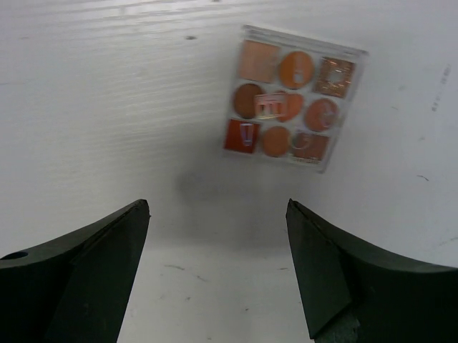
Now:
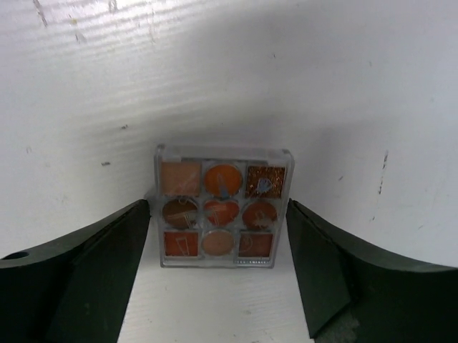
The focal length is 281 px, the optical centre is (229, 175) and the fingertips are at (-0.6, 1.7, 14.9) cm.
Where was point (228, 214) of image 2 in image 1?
[293, 108]
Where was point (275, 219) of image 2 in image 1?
[335, 122]
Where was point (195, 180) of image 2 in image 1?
[270, 65]
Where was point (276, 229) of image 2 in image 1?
[334, 132]
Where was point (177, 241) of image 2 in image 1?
[240, 127]
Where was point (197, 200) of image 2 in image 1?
[267, 88]
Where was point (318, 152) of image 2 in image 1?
[388, 55]
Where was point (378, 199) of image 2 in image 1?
[432, 117]
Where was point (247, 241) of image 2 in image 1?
[304, 140]
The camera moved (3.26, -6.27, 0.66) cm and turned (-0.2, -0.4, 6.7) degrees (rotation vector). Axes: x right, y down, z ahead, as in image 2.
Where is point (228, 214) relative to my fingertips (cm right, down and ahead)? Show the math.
Same point in image 1: (293, 108)
Lens distortion: small
With the camera's turn undone = (293, 108) rotated by (0.2, 0.4, -6.7) degrees = (287, 100)
Parallax in y = 100 - 214 = -114 px
Pixels from centre = 100 - 175 = -75 px
Depth = (focal length * move down - pixels from centre * move ahead) / parallax = (281 * (-6.27) - (-75) * 0.66) / (-114) = (-1761.87 - (-49.5)) / (-114) = -1712.37 / (-114) = 15.0 cm
Right of the camera = (x - centre x) * depth / focal length = (228 - 229) * 15.0 / 281 = -0.1 cm
Down from the camera = (y - centre y) * depth / focal length = (214 - 175) * 15.0 / 281 = 2.1 cm
From the fingertips = (right, down, depth) - fingertips = (-0.1, 2.1, 15.0) - (-0.6, 1.7, 14.9) = (0.5, 0.4, 0.1) cm
Is that point where the fingertips would close? yes
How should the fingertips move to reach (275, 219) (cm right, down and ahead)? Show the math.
Same point in image 1: (335, 122)
Lens distortion: small
With the camera's turn undone = (335, 122) rotated by (0.2, 0.4, -6.7) degrees = (330, 109)
Parallax in y = 109 - 219 = -110 px
Pixels from centre = 109 - 175 = -66 px
Depth = (focal length * move down - pixels from centre * move ahead) / parallax = (281 * (-6.27) - (-66) * 0.66) / (-110) = (-1761.87 - (-43.56)) / (-110) = -1718.31 / (-110) = 15.6 cm
Right of the camera = (x - centre x) * depth / focal length = (275 - 229) * 15.6 / 281 = 2.6 cm
Down from the camera = (y - centre y) * depth / focal length = (219 - 175) * 15.6 / 281 = 2.4 cm
From the fingertips = (right, down, depth) - fingertips = (2.6, 2.4, 15.6) - (-0.6, 1.7, 14.9) = (3.2, 0.7, 0.7) cm
Is that point where the fingertips would close? maybe
